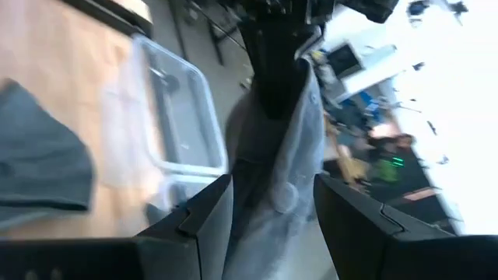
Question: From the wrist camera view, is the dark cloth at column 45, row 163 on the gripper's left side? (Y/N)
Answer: Y

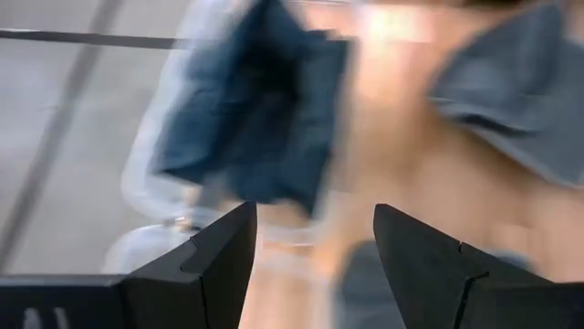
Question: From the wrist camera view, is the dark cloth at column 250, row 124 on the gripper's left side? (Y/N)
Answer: Y

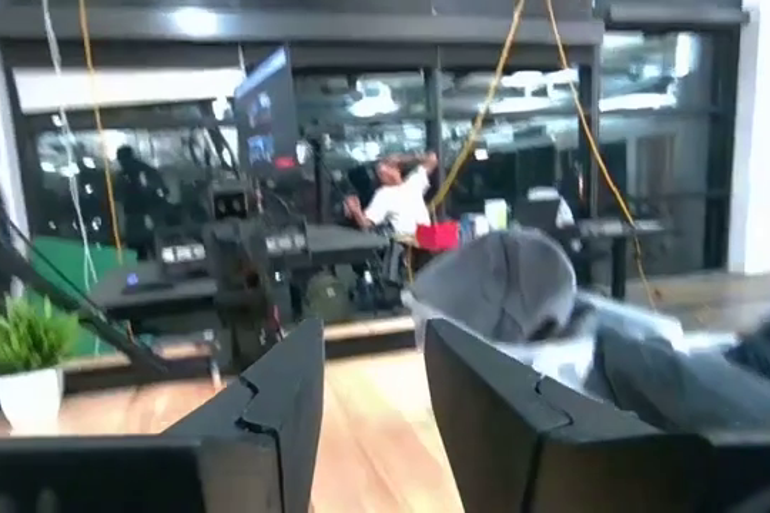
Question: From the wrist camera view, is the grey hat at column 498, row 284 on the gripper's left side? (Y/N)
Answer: N

